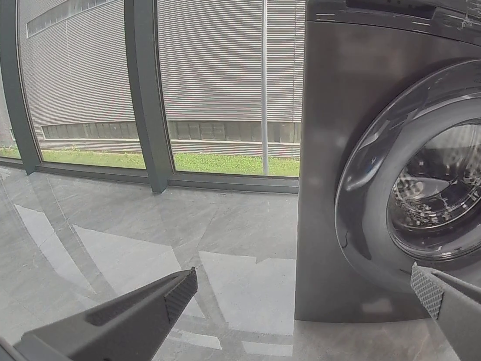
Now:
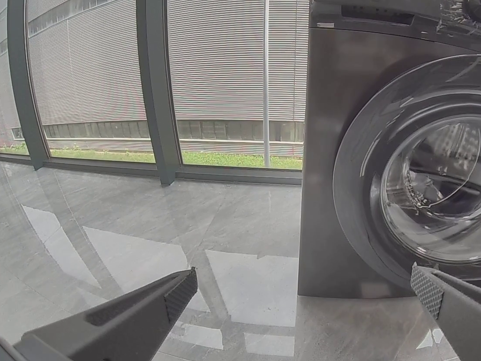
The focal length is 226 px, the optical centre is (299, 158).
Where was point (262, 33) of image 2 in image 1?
[261, 33]
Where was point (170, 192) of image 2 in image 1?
[161, 201]
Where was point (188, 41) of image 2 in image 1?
[185, 43]
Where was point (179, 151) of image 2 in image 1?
[172, 156]
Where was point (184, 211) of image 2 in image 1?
[175, 223]
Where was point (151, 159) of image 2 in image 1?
[142, 165]
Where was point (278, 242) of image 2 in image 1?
[275, 257]
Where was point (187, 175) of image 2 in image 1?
[179, 182]
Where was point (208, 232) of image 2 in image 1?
[199, 246]
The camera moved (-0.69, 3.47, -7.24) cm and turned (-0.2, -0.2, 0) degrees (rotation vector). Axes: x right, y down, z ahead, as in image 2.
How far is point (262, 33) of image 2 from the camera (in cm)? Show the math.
In image 1: (261, 33)
Lens distortion: too large to triangulate
Depth ~ 101.5 cm
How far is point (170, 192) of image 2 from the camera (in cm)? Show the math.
In image 1: (161, 201)
Lens distortion: too large to triangulate
Depth ~ 114.8 cm
